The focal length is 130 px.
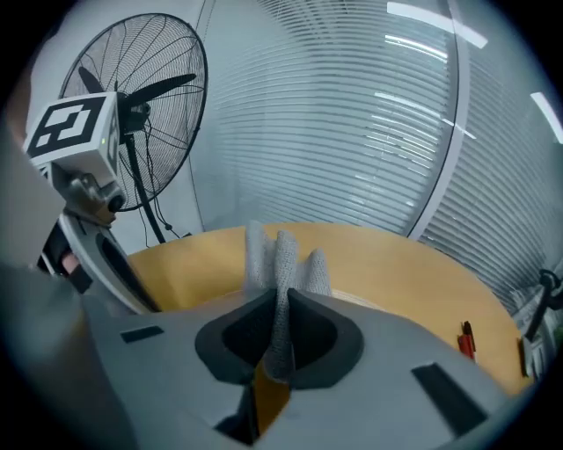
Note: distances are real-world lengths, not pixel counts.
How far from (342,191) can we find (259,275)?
1.153ft

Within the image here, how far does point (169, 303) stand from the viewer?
0.092m

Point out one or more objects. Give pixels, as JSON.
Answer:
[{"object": "grey cloth", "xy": [277, 256]}]

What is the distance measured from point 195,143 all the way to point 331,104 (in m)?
0.708

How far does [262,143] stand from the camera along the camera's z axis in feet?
1.382

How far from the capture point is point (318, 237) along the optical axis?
20.2 cm

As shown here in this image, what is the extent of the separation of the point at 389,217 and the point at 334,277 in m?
0.320

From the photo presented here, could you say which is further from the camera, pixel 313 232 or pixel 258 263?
pixel 313 232

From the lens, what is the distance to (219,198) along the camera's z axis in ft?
2.218

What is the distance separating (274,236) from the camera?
0.191m

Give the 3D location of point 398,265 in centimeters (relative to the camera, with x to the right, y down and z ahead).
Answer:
(17.9, 6.6, 16.2)

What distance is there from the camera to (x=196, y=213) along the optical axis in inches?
32.59

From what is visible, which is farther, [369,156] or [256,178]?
[256,178]

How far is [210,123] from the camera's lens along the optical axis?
49.0cm

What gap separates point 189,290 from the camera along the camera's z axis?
10.9 centimetres

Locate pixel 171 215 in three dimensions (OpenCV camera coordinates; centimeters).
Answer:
(-67.6, -4.7, 67.9)

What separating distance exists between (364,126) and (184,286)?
46.3 centimetres

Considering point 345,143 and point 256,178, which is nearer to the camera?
point 345,143
